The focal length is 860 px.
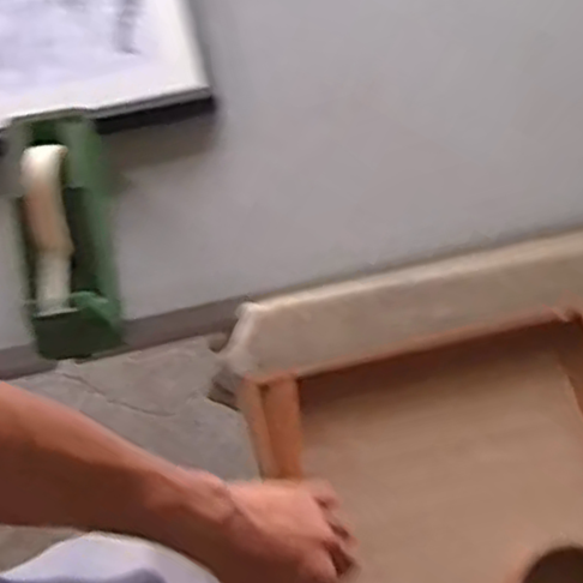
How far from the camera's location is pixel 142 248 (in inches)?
31.53

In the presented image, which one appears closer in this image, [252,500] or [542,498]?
[252,500]

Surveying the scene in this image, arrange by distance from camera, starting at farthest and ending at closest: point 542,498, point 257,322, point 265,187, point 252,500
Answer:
point 265,187
point 257,322
point 542,498
point 252,500

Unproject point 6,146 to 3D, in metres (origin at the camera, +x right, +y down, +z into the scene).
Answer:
(-0.264, -0.134, 0.773)

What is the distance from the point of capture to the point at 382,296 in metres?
0.764

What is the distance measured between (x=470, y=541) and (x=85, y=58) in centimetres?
59.2

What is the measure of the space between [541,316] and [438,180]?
0.218 m

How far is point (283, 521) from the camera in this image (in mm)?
568

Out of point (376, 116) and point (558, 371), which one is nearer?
point (558, 371)

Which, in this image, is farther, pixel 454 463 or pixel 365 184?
pixel 365 184

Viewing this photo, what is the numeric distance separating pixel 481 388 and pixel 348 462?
0.127m

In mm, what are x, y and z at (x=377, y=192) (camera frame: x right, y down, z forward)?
(87, -101, 878)

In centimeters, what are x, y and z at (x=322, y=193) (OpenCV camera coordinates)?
(3.0, -9.8, 85.8)

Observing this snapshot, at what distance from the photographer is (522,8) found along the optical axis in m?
0.866

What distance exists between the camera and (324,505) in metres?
0.618

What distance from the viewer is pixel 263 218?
2.730 feet

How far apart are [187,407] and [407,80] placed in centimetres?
83.5

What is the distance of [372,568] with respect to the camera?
65.4cm

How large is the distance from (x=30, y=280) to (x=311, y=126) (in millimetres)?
324

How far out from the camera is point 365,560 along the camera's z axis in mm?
653

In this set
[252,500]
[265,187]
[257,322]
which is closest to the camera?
[252,500]

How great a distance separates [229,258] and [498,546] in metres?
0.344

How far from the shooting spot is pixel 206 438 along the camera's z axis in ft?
4.797
